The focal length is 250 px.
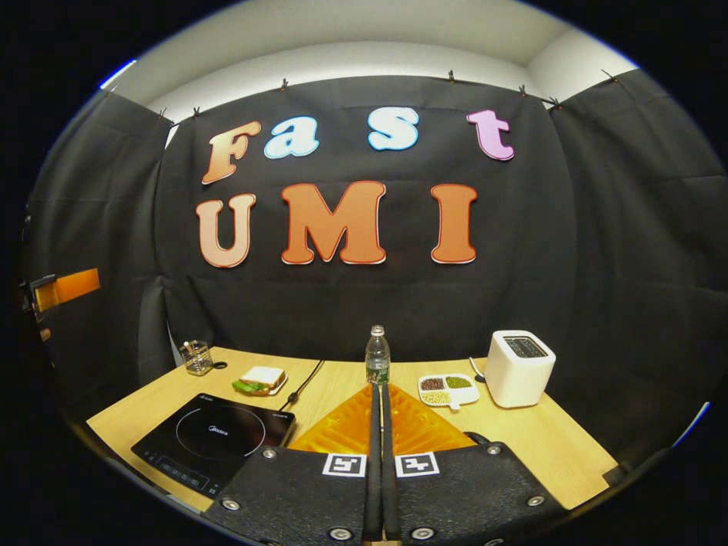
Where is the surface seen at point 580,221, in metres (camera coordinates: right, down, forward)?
(0.885, -0.251, 0.700)

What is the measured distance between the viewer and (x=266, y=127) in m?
0.796

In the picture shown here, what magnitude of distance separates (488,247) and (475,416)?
0.627 meters

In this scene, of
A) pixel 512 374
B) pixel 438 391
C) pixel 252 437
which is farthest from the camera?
pixel 438 391

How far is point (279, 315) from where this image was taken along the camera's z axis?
86.9cm

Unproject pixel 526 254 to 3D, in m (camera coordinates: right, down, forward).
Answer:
(0.604, -0.082, 0.776)

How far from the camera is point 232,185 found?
2.614 feet

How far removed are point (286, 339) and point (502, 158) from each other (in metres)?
1.173

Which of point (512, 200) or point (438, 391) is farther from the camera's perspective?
point (512, 200)

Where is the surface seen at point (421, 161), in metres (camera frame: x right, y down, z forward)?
(0.202, -0.463, 0.797)

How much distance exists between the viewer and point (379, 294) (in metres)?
0.837

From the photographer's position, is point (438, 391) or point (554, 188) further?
point (554, 188)

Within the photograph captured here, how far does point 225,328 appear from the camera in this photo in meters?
0.867

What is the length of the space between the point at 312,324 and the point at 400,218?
526mm

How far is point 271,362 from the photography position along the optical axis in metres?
0.743

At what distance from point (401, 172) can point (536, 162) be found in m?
0.611

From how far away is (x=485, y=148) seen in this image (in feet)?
2.563

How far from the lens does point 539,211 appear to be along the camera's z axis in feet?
2.502

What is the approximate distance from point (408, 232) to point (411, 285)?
0.662 ft

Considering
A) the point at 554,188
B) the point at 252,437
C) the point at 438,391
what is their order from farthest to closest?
the point at 554,188, the point at 438,391, the point at 252,437

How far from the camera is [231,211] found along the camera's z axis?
810 mm

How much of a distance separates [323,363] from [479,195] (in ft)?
2.826

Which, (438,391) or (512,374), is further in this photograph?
(438,391)
